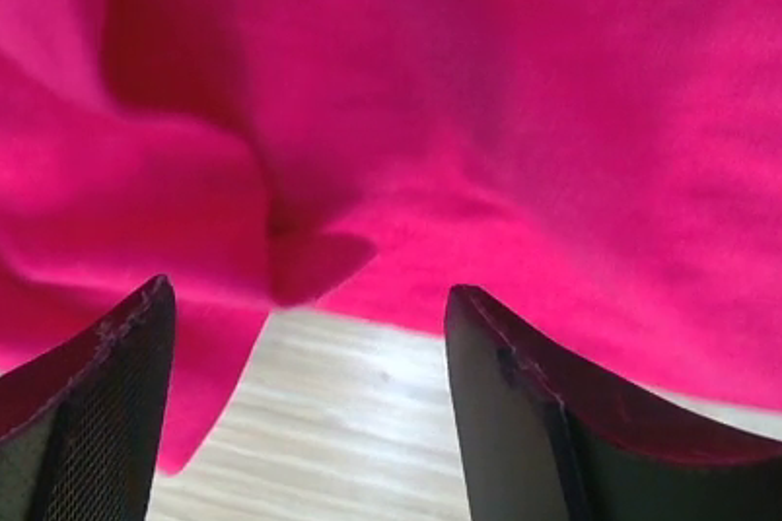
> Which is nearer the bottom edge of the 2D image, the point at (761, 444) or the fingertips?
the point at (761, 444)
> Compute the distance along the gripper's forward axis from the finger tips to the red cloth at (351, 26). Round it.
0.05 metres
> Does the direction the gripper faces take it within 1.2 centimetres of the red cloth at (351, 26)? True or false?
false
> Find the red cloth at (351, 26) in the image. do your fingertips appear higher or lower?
lower
